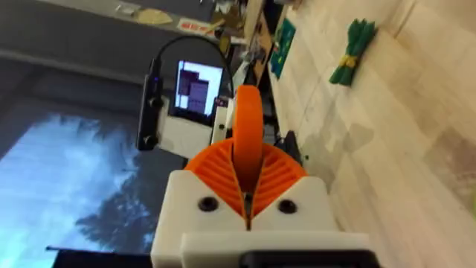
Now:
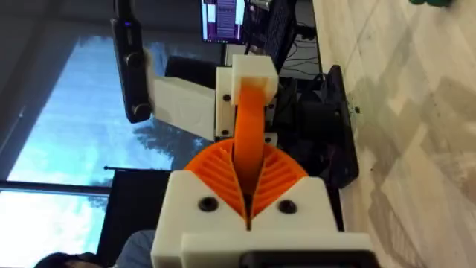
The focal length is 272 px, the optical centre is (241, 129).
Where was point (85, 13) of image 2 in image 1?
[59, 92]
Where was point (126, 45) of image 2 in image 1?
[152, 92]
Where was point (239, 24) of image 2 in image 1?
[208, 113]
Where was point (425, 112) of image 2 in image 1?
[345, 145]
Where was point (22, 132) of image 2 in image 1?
out of view
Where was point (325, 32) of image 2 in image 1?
[283, 109]
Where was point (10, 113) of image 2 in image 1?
out of view
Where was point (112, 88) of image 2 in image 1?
[70, 164]
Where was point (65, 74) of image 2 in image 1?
[21, 146]
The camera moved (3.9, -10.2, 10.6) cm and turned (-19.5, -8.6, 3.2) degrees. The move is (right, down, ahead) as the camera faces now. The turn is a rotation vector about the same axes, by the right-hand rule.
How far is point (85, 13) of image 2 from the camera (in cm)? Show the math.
Match in image 1: (59, 92)
Lens distortion: small
Corrected for the turn = (59, 92) rotated by (19.5, 8.6, -3.2) degrees = (94, 7)
Disparity in x = 94 − 85 = 9 px, too small to triangulate
Depth by eye ≈ 286.7 cm
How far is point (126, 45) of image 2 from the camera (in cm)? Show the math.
Match in image 1: (152, 92)
Lens distortion: small
Corrected for the turn = (152, 92) rotated by (19.5, 8.6, -3.2) degrees = (184, -3)
Disparity in x = 184 − 126 = 58 px
Pixels from centre = 184 − 241 = -57 px
Depth = (focal length × move right − pixels from centre × move ahead) ÷ disparity = (272 × 3.9 − (-57) × 10.6) ÷ 58 = (1060.8 − (-604.2)) ÷ 58 = 1665 ÷ 58 = 28.7 cm
